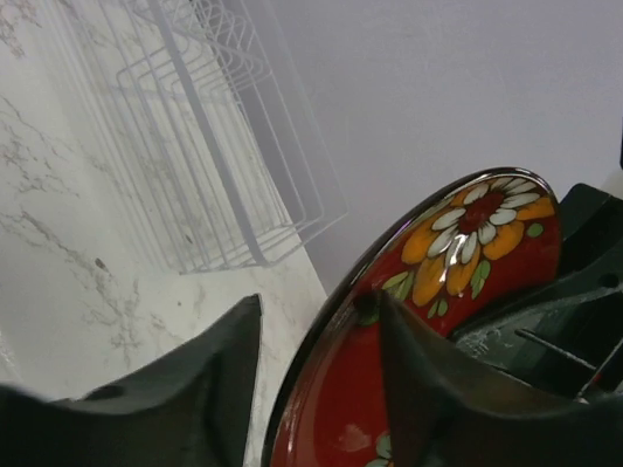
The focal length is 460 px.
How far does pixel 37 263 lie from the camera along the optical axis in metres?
0.342

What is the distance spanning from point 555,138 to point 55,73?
664 millimetres

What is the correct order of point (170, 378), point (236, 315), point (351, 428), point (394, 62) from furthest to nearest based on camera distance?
point (394, 62)
point (351, 428)
point (236, 315)
point (170, 378)

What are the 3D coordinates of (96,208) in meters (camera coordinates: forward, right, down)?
(0.408, -0.190, -0.022)

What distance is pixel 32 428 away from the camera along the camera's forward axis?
0.036 metres

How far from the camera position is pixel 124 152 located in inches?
18.31

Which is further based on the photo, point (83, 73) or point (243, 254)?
point (243, 254)

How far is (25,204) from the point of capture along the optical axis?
0.348 m

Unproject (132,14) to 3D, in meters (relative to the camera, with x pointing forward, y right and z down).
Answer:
(0.555, -0.214, -0.261)

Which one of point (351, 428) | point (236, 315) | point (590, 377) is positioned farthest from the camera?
point (590, 377)

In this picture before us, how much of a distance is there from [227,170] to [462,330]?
0.463m

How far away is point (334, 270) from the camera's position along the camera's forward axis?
2.861ft

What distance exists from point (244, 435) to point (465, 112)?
27.70 inches

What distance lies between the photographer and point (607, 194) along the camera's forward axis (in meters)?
0.227

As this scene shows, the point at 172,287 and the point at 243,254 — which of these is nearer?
the point at 172,287

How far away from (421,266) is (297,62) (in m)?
0.683

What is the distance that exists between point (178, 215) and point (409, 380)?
18.26 inches

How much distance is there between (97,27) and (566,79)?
62.4 cm

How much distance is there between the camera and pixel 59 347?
0.334 m

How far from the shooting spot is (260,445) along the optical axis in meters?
0.508

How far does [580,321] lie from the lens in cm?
21.9

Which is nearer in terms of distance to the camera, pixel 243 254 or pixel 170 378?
pixel 170 378

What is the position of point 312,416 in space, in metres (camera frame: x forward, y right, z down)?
(0.139, 0.000, 0.056)
